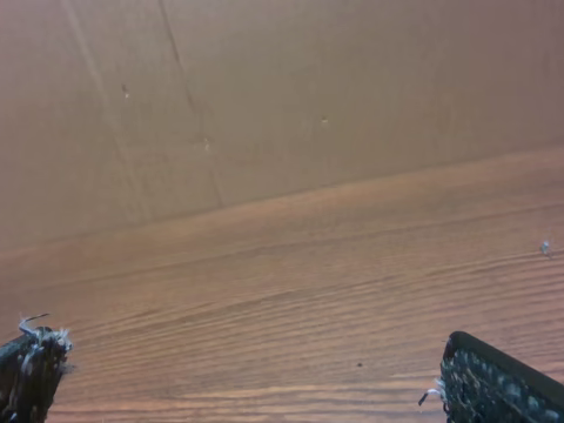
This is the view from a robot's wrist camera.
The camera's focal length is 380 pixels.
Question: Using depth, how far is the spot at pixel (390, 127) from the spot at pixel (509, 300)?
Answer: Best guess: 32.5 centimeters.

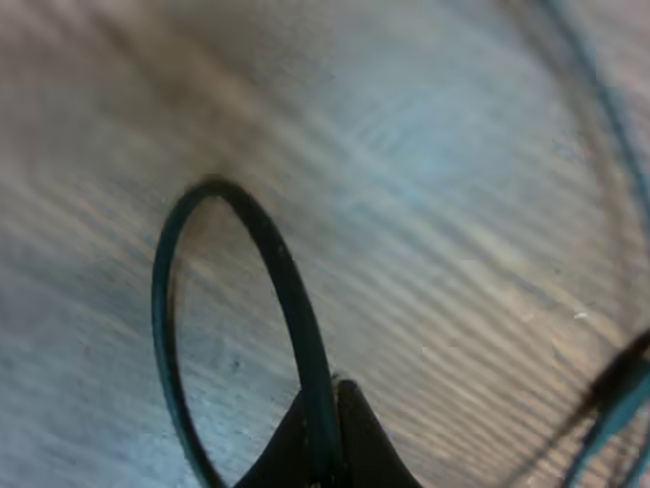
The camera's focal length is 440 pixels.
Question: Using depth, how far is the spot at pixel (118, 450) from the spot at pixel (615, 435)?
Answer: Best guess: 17.4 centimeters.

